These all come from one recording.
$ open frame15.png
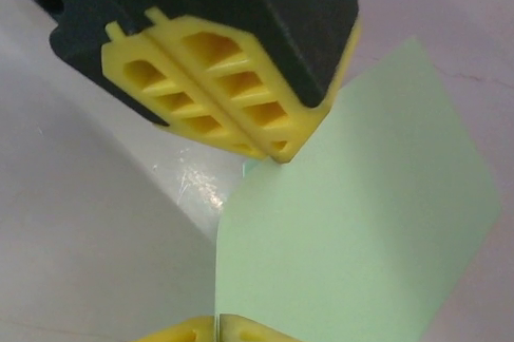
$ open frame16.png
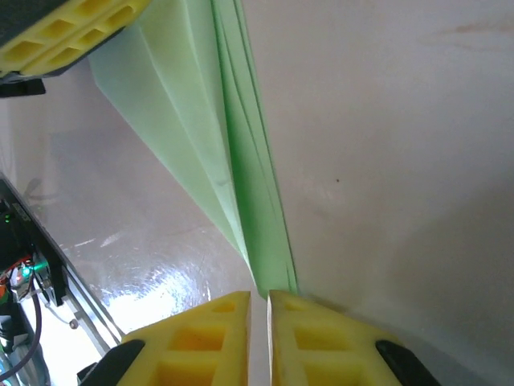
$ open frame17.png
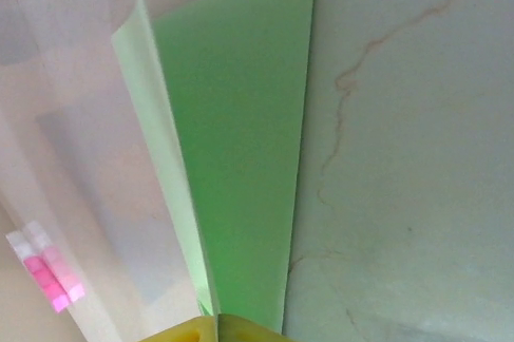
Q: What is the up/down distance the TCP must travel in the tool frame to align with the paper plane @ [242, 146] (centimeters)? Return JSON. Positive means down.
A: {"down_cm": -4.1}
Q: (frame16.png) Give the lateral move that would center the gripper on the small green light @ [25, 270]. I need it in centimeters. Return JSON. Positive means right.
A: {"right_cm": -26.9}
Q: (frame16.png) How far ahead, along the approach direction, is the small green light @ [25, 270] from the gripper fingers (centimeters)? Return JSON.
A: {"value_cm": 21.0}
